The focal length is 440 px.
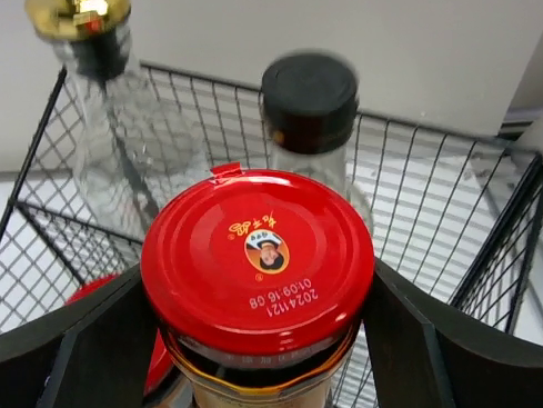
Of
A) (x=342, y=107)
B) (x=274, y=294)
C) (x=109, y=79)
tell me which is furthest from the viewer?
(x=109, y=79)

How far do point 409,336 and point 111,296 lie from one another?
0.071m

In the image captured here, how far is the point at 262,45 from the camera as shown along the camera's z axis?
443 millimetres

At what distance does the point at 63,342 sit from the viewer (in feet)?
0.269

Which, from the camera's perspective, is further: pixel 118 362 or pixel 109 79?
pixel 109 79

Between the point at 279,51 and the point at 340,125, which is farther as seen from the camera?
the point at 279,51

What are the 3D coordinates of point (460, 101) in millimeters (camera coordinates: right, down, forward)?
(221, -119, 510)

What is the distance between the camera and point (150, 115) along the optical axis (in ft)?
0.636

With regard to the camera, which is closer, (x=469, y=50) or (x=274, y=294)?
(x=274, y=294)

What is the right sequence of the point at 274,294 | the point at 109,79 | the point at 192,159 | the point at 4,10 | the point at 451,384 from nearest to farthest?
the point at 451,384, the point at 274,294, the point at 109,79, the point at 192,159, the point at 4,10

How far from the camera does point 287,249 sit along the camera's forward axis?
114 millimetres

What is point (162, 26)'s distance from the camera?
1.387 feet

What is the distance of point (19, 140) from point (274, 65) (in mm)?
473

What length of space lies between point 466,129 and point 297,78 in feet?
1.535

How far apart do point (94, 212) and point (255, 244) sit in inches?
5.30

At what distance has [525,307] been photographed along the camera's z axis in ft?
1.308

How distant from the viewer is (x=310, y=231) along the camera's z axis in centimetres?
11.9

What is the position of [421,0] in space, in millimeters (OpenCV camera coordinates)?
(143, -194, 417)

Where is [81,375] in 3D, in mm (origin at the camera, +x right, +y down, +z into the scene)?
(-38, 34, 87)

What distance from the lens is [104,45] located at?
0.515 feet

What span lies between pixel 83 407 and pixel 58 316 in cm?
2.0

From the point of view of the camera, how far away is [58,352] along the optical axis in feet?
0.259

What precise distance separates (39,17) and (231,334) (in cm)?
12.7
